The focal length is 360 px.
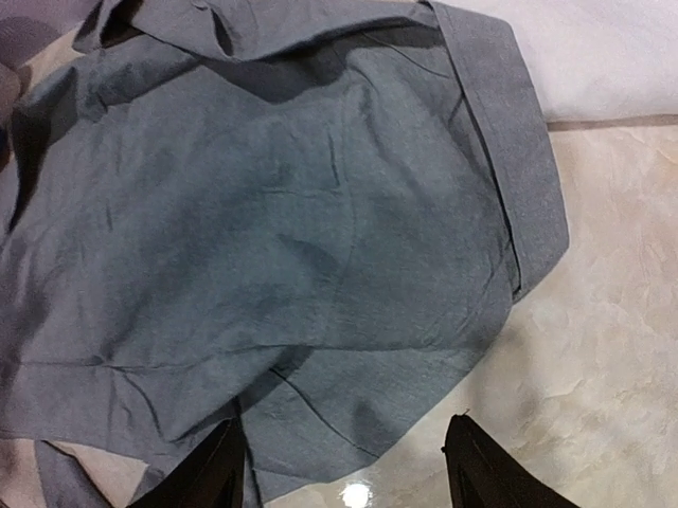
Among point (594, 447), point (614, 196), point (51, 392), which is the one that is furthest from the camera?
point (51, 392)

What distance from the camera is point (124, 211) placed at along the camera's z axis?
261 millimetres

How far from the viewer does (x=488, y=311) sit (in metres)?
0.183

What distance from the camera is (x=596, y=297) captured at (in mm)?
176

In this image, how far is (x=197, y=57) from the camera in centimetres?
25.6

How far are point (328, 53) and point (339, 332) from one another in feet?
0.600

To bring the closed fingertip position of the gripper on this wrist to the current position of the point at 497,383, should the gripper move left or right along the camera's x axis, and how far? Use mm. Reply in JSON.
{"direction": "right", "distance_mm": 87}

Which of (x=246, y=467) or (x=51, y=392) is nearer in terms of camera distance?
(x=246, y=467)

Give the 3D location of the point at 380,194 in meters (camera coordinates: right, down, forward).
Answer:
(0.023, -0.033, 0.203)

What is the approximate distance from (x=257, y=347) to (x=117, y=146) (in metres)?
0.230

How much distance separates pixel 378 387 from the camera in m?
0.197

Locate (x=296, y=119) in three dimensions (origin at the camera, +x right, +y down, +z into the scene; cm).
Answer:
(-3.1, -9.2, 23.7)

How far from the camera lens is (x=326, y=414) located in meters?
0.200

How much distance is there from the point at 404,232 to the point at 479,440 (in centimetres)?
13.5

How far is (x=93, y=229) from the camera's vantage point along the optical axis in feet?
0.875

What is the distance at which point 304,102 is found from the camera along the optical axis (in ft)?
0.782

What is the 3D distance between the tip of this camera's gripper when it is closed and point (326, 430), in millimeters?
119

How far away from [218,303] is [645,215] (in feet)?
0.942

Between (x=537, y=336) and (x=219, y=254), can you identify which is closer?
(x=537, y=336)

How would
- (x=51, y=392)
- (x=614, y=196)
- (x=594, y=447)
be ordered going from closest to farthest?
(x=594, y=447) → (x=614, y=196) → (x=51, y=392)

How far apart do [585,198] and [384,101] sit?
0.138 m

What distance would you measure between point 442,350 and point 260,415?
119 mm

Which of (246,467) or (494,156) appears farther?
(246,467)

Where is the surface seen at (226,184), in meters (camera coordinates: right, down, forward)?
(-0.080, -0.047, 0.240)

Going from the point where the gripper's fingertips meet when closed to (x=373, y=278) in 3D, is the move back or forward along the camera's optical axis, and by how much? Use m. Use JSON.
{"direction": "forward", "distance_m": 0.112}

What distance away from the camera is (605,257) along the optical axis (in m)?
0.178

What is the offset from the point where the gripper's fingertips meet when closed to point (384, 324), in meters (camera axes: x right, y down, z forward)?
(0.023, -0.012, 0.108)
